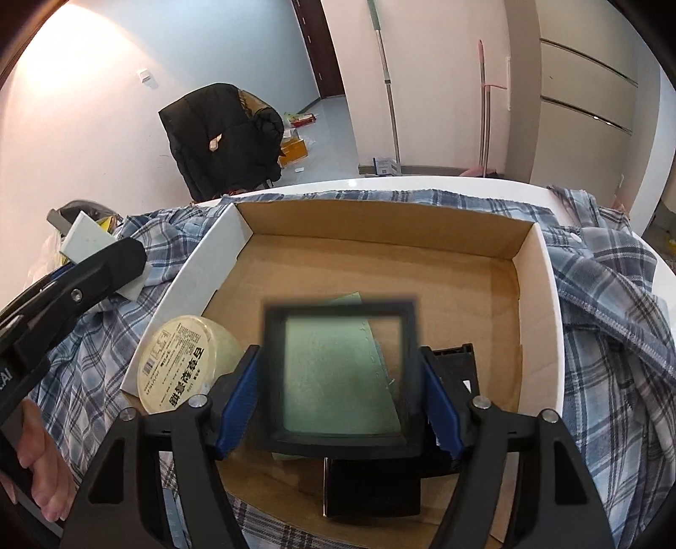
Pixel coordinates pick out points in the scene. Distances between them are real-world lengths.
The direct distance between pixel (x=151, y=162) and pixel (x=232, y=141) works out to 80.5 centimeters.
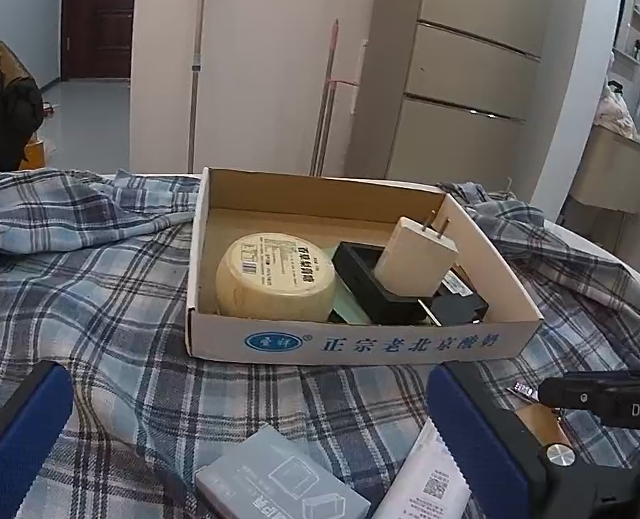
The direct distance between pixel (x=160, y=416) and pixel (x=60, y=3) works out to 457.7 centimeters.
